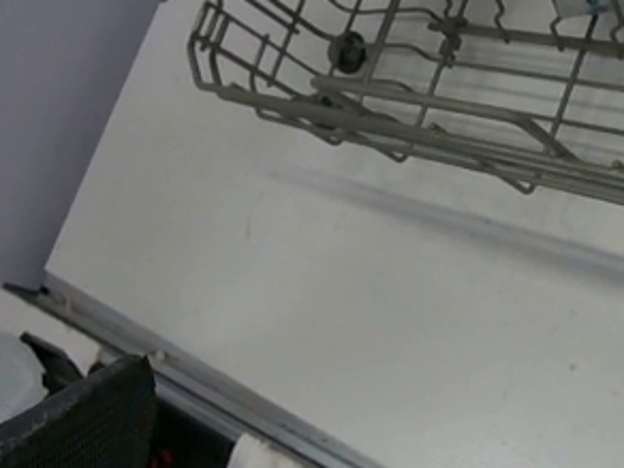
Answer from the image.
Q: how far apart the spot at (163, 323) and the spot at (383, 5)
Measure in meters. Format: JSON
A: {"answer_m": 0.330}
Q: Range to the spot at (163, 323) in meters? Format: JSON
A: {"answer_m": 0.752}
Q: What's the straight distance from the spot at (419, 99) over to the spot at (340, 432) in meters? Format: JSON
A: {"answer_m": 0.242}
